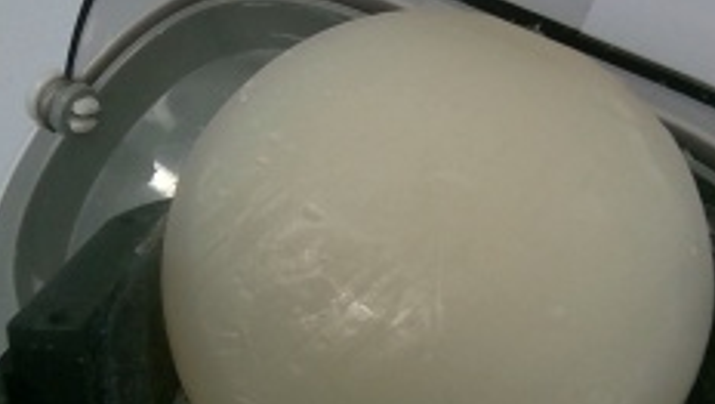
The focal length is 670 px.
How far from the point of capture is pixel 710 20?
0.475 feet

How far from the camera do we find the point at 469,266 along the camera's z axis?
0.06 m

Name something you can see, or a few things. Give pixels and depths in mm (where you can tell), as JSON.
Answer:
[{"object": "container", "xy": [47, 208], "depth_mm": 95}, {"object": "cream-white ball", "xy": [433, 279]}]

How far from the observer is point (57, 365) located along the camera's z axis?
6.5cm

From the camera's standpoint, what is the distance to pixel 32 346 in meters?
0.07

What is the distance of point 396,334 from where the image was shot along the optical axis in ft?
0.20

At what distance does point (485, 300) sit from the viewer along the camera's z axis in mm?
61

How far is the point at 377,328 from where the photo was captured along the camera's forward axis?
2.37 inches

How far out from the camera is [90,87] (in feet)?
0.36
